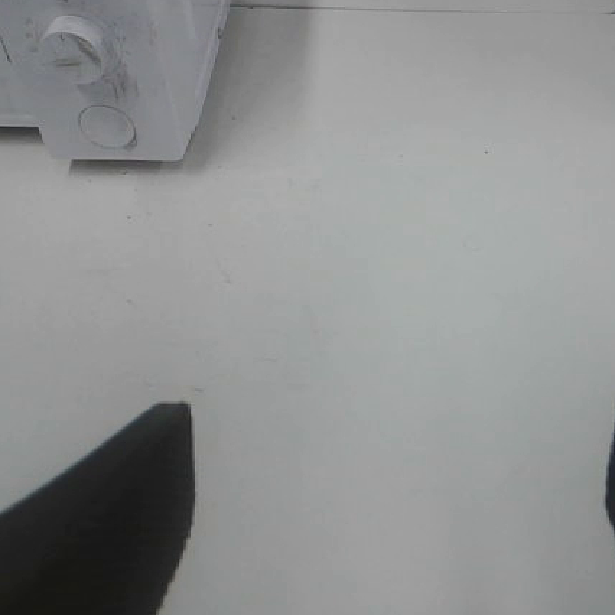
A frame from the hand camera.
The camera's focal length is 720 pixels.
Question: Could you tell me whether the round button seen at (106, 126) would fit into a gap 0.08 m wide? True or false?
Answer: True.

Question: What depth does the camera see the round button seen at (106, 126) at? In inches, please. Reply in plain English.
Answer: The round button seen at (106, 126) has a depth from the camera of 19.2 in.

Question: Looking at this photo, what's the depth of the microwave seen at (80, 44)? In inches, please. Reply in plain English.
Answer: In this image, the depth of the microwave seen at (80, 44) is roughly 16.7 in.

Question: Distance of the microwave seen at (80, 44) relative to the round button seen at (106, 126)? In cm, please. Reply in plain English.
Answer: Measured in 3D, the distance from the round button seen at (106, 126) to the microwave seen at (80, 44) is 7.4 cm.

